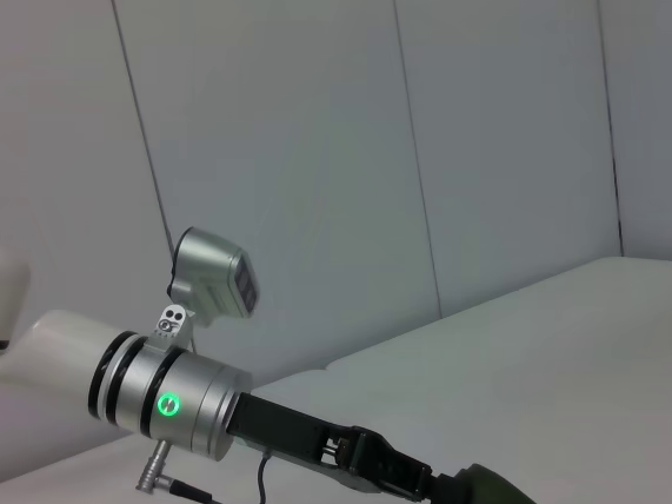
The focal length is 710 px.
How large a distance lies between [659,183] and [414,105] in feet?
1.388

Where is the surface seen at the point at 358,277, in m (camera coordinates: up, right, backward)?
(-0.036, 0.032, -1.012)

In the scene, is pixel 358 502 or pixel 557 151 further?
pixel 557 151

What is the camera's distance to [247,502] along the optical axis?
654 mm

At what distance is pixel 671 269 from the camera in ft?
3.572

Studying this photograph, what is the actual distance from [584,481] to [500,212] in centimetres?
59.2

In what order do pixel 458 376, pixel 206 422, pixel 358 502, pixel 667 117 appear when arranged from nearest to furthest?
pixel 206 422
pixel 358 502
pixel 458 376
pixel 667 117

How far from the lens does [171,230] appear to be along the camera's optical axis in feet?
2.881

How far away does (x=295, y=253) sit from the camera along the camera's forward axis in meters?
0.961

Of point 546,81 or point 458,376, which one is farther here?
point 546,81

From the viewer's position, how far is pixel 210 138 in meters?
0.885

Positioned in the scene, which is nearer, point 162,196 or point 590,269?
point 162,196

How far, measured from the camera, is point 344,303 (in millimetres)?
1005

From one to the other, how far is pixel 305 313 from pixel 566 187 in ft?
1.622

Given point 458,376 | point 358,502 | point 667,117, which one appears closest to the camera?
point 358,502

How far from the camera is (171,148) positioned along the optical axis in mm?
864

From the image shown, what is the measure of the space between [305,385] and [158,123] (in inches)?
14.61

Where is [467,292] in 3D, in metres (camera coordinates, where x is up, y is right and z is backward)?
(-0.063, 0.205, -1.106)

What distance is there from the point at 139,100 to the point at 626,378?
0.622m

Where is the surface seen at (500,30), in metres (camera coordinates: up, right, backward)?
(0.327, 0.243, -1.061)

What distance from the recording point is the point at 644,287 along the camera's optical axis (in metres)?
1.023

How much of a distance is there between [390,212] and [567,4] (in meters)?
0.435

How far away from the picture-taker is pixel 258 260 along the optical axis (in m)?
0.937
